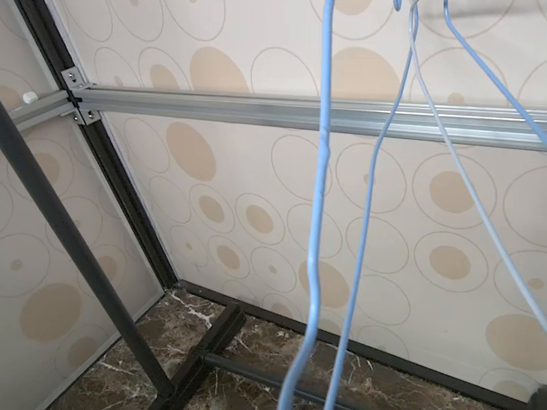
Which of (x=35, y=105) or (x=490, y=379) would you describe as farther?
(x=35, y=105)

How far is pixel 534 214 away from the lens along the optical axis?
40.7 cm

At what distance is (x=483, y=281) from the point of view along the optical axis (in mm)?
497

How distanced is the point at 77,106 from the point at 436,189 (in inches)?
25.20

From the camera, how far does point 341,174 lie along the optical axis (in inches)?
21.56

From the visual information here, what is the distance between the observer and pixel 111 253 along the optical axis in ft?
2.963

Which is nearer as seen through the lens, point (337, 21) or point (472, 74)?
point (472, 74)

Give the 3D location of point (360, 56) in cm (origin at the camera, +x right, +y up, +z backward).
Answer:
(10.0, 15.4, -43.6)

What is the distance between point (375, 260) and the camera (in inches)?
23.56

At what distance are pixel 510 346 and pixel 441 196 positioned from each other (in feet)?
0.837

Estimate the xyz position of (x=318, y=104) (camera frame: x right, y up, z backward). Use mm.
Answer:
(58, 113, -480)

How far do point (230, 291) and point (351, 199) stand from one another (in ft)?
1.436

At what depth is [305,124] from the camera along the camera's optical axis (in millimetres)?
507

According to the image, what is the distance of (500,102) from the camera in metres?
0.368

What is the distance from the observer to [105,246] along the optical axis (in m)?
0.889

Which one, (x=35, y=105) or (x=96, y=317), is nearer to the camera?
(x=35, y=105)

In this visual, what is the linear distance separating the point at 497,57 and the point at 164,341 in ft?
2.436
